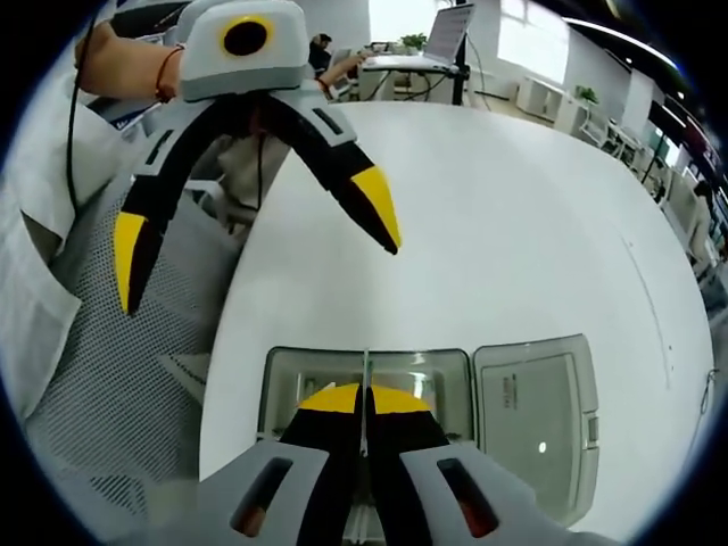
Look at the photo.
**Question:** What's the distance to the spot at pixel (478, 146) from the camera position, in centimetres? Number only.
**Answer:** 34.2

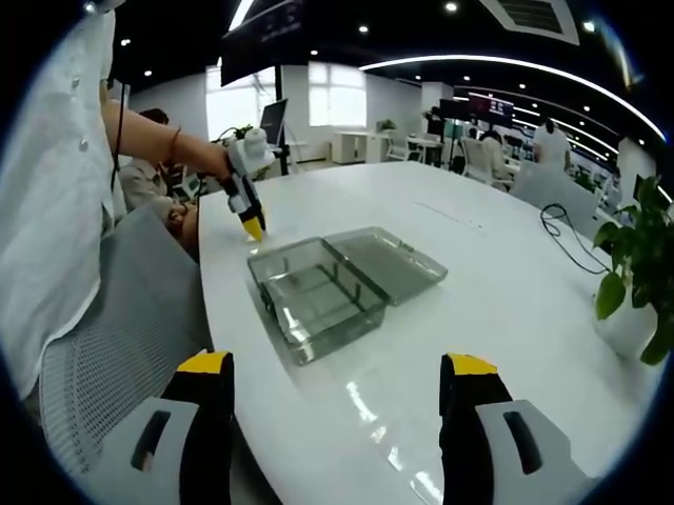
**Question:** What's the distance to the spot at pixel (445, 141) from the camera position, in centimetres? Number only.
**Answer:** 322.7

